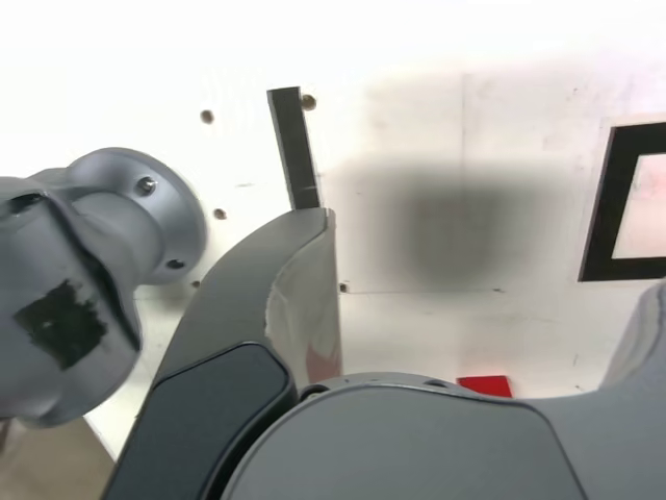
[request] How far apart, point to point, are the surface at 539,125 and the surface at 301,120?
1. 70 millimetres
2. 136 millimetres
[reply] 2.
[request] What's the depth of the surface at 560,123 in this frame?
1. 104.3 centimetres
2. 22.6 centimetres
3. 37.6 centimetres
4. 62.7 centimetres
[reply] 2.
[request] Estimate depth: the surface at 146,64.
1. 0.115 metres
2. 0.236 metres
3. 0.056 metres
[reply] 2.
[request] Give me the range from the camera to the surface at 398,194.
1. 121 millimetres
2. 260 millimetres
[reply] 2.
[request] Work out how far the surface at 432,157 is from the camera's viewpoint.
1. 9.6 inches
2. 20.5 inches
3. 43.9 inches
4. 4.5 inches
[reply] 1.
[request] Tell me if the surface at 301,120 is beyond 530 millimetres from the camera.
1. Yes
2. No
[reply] 2.
